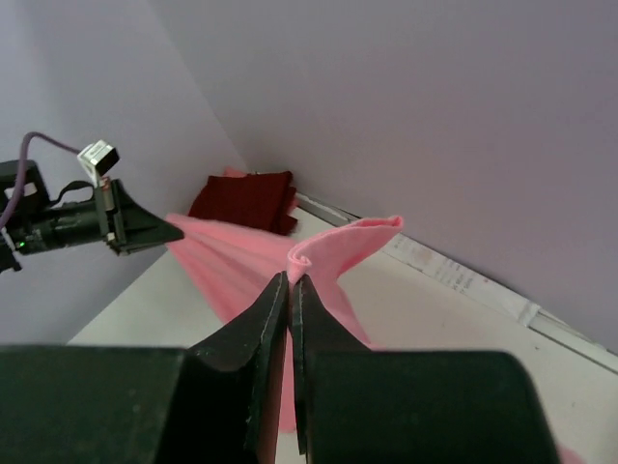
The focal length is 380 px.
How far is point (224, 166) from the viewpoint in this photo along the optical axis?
3.349 feet

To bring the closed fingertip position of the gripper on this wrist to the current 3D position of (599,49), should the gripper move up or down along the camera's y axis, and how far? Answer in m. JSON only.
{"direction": "up", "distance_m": 0.168}

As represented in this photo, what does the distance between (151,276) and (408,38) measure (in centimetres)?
77.4

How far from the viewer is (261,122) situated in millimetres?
815

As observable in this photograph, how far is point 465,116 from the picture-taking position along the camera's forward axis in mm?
439

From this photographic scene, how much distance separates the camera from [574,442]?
472 mm

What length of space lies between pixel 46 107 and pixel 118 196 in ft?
1.144

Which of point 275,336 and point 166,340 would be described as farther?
point 166,340

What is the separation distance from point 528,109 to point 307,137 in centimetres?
42.3

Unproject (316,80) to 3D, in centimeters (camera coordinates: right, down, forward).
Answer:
(1.1, -24.3, 58.5)

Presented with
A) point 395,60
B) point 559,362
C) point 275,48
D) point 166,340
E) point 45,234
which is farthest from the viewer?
point 166,340

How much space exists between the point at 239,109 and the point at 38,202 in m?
0.475

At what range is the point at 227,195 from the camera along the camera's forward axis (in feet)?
2.994

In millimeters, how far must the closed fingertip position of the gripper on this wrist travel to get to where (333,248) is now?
36

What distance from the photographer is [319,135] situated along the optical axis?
2.289 feet

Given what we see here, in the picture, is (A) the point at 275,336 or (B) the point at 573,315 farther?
(B) the point at 573,315

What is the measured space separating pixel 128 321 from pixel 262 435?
0.892 m

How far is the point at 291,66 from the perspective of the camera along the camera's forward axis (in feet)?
1.977

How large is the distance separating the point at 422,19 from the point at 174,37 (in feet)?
1.981

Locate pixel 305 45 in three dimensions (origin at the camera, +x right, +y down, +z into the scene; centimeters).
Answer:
(-0.5, -27.8, 54.5)

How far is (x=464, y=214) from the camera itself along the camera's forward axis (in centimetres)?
57.2

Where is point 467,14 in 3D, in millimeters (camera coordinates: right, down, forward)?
(151, -212, 356)

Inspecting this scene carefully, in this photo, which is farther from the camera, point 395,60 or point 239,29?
point 239,29

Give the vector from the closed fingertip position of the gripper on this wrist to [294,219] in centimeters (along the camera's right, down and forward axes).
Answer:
(-2.8, -5.6, 69.4)

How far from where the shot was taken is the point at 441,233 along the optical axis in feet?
2.148

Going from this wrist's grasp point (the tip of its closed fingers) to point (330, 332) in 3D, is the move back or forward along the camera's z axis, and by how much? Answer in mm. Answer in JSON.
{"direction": "back", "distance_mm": 61}

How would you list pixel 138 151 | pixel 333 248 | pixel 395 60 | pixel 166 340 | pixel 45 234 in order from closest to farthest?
pixel 333 248 → pixel 395 60 → pixel 45 234 → pixel 166 340 → pixel 138 151
